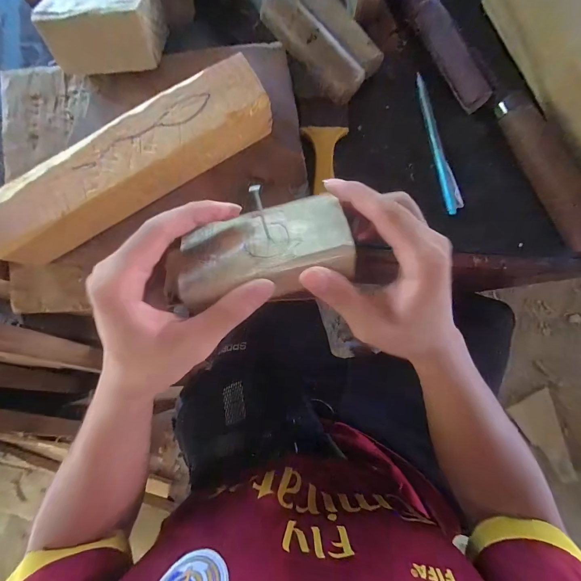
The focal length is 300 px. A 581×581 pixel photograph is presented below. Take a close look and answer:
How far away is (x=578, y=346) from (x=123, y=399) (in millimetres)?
1292

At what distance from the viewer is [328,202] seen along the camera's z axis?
20.9 centimetres

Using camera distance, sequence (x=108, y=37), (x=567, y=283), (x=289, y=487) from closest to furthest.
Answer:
(x=108, y=37), (x=289, y=487), (x=567, y=283)

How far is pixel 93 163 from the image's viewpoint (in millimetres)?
217

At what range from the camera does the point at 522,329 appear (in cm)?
104.5

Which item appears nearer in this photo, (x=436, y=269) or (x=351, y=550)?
(x=436, y=269)

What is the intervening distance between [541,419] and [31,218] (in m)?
1.37

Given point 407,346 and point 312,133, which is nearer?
point 407,346

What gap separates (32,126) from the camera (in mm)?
262

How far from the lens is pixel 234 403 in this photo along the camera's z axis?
39.0 cm

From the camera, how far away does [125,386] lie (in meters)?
0.20

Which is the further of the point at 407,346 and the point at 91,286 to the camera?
the point at 407,346

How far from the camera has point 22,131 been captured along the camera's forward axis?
262 mm

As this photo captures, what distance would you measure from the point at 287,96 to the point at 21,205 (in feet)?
0.73

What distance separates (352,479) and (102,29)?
494 millimetres

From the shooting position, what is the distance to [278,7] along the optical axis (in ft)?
0.80

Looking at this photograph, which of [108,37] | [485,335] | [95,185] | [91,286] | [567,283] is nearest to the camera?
[91,286]

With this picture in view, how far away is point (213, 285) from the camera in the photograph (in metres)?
0.19

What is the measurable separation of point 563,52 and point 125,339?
0.41 m

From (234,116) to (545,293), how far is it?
4.052 feet

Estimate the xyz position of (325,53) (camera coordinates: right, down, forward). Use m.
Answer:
(0.028, -0.192, 0.244)

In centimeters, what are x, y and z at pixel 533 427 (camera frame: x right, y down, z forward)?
(82.4, 46.3, 102.2)

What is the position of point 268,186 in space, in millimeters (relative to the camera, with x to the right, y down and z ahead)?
(-19, -89, 259)
